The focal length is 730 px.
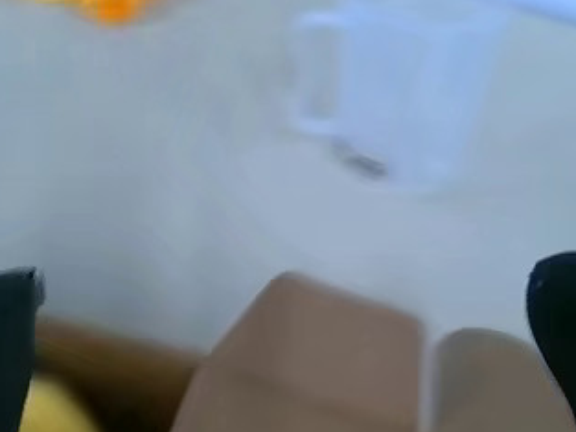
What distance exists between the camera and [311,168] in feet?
1.464

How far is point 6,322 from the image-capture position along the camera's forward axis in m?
0.088

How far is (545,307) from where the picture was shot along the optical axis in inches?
3.93

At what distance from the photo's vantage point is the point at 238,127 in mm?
476

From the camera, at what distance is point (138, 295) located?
1.186 feet

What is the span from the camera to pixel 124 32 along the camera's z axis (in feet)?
1.938

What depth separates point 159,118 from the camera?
0.486 meters
